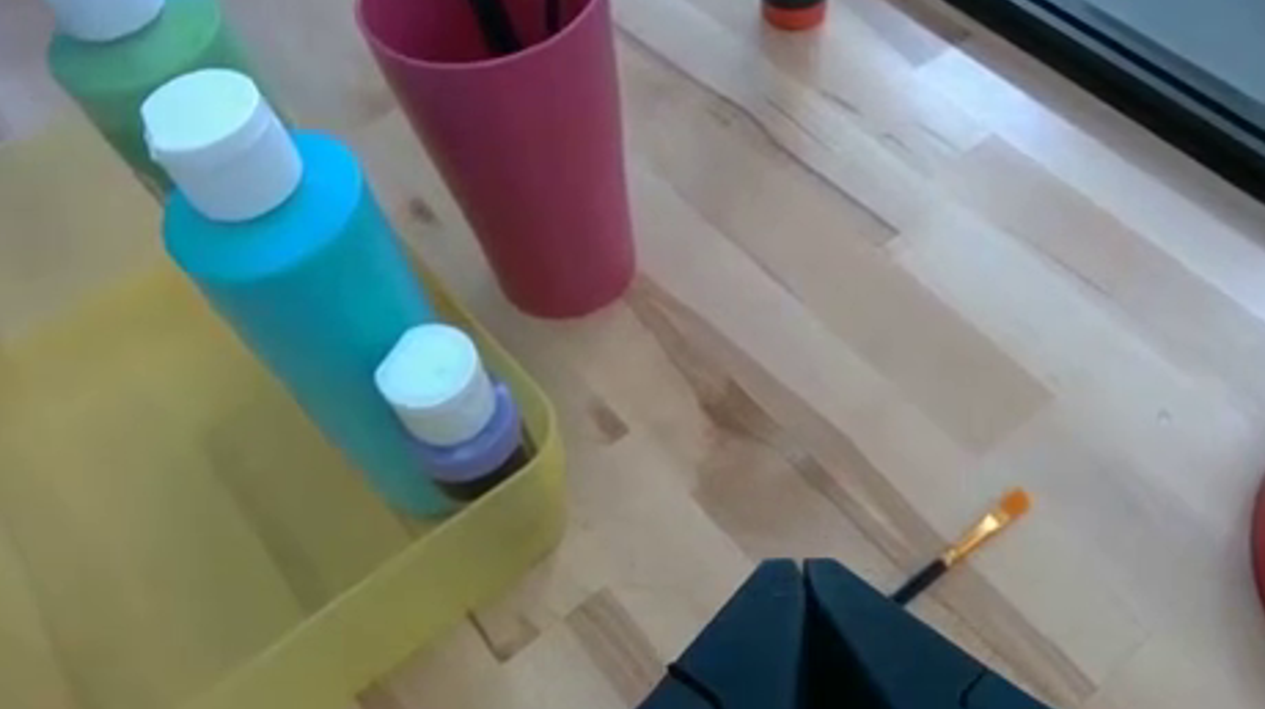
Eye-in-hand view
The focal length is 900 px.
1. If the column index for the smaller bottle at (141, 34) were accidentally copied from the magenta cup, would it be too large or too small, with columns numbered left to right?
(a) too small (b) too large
(b) too large
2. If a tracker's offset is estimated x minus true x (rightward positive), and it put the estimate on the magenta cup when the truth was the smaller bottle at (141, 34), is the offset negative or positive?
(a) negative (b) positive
(b) positive
